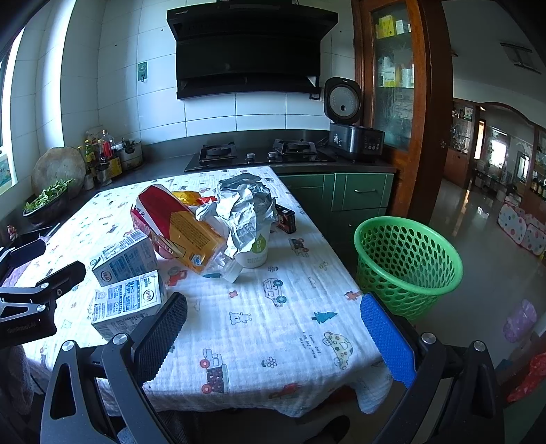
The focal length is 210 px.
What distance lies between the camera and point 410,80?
833 millimetres

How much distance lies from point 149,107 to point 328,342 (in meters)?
1.509

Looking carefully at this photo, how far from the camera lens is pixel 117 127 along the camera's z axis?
1.066 metres

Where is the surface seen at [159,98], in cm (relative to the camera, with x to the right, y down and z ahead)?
(-72.0, -80.4, 106.3)

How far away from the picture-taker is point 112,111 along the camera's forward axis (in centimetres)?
100.1

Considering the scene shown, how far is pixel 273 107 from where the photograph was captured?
1267 millimetres

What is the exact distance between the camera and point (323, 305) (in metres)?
0.256

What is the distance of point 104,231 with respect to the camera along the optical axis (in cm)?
42.9

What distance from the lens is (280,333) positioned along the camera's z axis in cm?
22.3

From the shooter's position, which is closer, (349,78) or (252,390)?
(252,390)

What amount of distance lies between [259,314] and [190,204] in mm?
216

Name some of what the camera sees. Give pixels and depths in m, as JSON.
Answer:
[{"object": "basket", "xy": [408, 262], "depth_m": 0.509}]

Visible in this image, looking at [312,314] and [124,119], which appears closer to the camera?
[312,314]

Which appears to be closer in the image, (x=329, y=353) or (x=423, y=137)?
(x=329, y=353)

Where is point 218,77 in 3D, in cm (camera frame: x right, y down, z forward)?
(-32.7, -88.0, 106.0)

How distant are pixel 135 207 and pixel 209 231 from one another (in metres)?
0.114

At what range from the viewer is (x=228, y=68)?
101.0 cm

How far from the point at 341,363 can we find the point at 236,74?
4.601 ft
